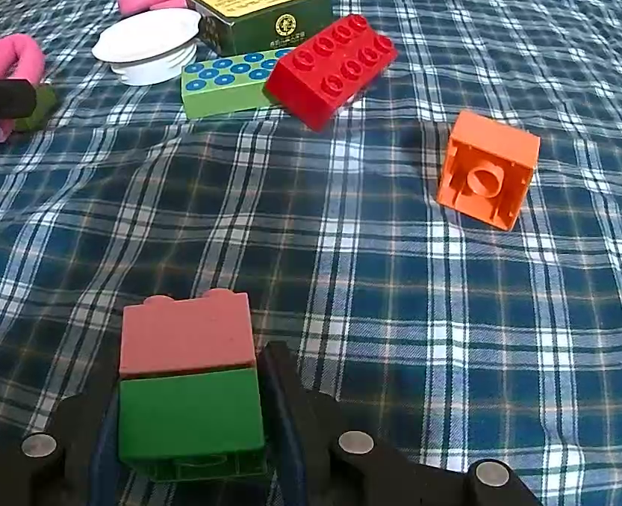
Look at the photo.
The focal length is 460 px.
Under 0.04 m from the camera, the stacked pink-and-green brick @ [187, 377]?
no
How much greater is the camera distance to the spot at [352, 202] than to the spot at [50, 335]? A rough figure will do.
Behind the spot at [50, 335], at a greater camera distance, sits the spot at [352, 202], by 0.04 m.
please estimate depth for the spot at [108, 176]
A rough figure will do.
The camera is separated from the spot at [108, 176] by 0.17 m.
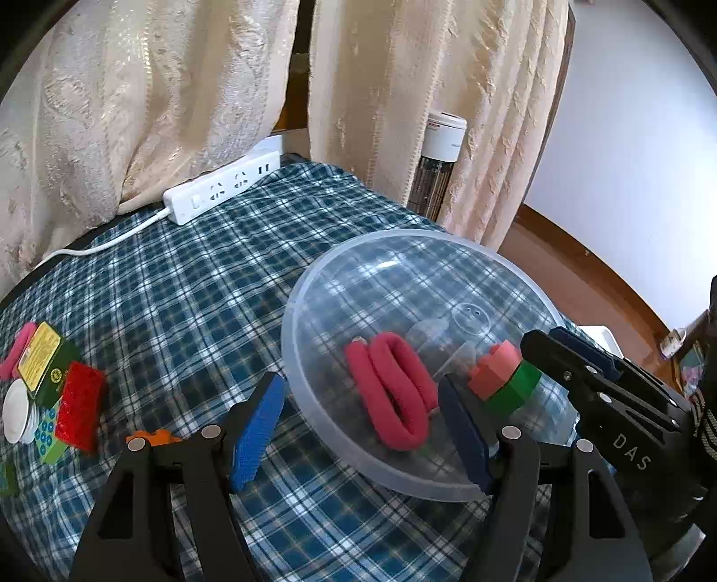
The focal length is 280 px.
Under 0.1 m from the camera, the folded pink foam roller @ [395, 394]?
no
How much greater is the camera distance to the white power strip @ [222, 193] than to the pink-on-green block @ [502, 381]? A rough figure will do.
Behind the pink-on-green block @ [502, 381], at a greater camera distance, sits the white power strip @ [222, 193], by 0.16 m.
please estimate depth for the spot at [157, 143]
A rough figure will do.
The camera is separated from the spot at [157, 143] by 0.27 m.
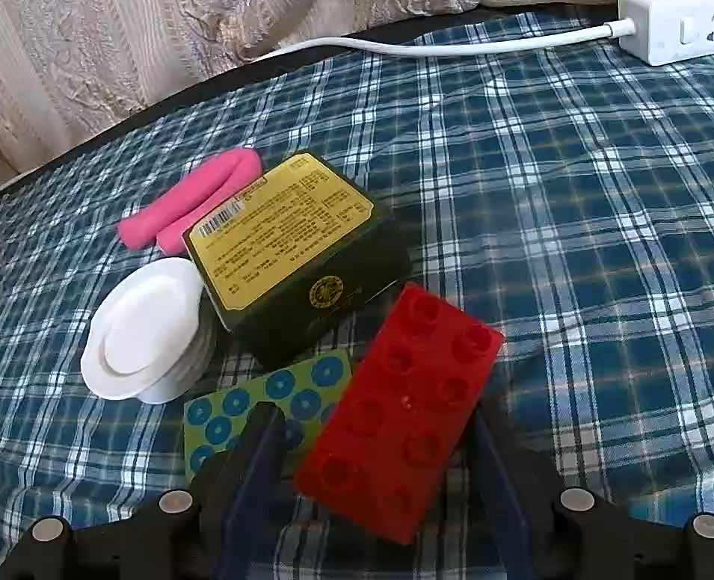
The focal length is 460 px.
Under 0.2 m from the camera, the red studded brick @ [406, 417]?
yes
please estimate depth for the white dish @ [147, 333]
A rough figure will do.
The camera is separated from the white dish @ [147, 333] by 0.17 m.
